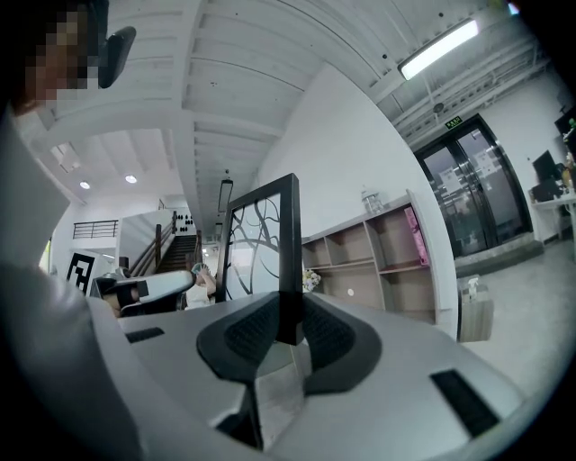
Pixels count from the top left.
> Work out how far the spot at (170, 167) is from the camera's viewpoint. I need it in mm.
3467
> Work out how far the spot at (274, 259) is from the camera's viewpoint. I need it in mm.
116
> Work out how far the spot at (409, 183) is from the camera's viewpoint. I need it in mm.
523
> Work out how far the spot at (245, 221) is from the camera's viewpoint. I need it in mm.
136
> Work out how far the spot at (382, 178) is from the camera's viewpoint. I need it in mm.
637
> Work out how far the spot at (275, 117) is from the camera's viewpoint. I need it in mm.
1405
